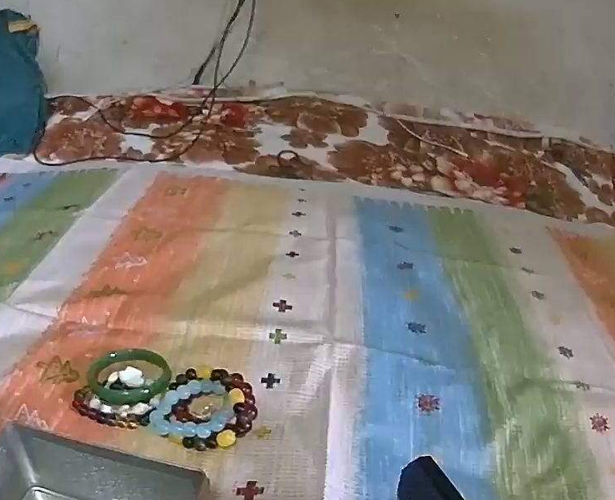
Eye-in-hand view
[request] camera to point column 392, row 131 longer than camera to point column 418, row 380?
1. Yes 2. No
[reply] 1
[request] Which lies at a shorter distance from the camera: point column 526, row 183 or point column 463, row 400?
1. point column 526, row 183 2. point column 463, row 400
[reply] 2
[request] Give me the depth of point column 142, row 464.
1. 10.6 inches 2. 7.5 inches 3. 5.3 inches 4. 3.8 inches
[reply] 1
